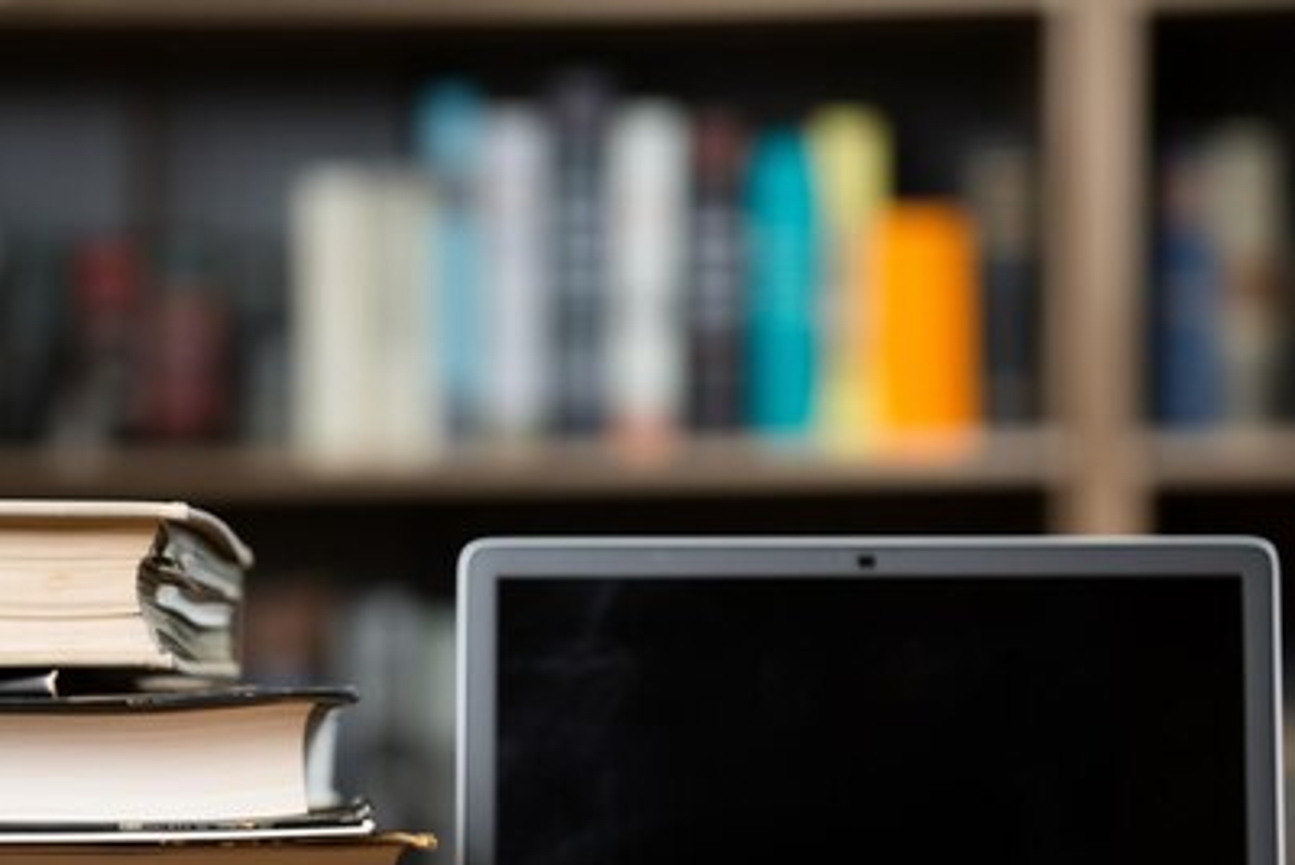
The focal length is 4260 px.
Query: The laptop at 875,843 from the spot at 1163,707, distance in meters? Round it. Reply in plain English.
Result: The direct distance between the laptop at 875,843 and the spot at 1163,707 works out to 0.1 m.
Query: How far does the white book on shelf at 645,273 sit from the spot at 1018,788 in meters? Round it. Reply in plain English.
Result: The spot at 1018,788 and the white book on shelf at 645,273 are 1.2 m apart.
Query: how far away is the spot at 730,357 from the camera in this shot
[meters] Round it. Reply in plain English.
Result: The spot at 730,357 lies at roughly 2.6 m from the camera.
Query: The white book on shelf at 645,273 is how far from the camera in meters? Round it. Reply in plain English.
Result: The z-distance from the camera to the white book on shelf at 645,273 is 2.6 m.
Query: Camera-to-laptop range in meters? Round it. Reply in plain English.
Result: Looking through the camera, the laptop is about 1.5 m away.
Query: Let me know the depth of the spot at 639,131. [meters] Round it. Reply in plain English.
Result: The spot at 639,131 lies at roughly 2.6 m from the camera.
